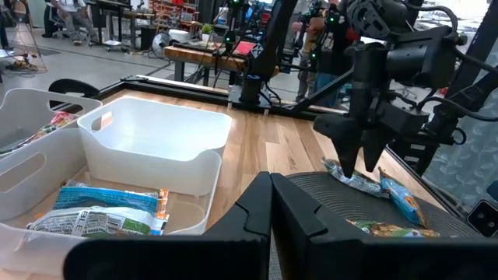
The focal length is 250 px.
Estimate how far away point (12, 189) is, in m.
0.25
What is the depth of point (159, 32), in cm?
361.4
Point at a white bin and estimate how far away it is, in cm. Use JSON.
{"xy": [26, 113], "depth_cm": 40.2}
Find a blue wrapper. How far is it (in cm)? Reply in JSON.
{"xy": [401, 197], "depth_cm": 38.3}
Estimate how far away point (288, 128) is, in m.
0.64
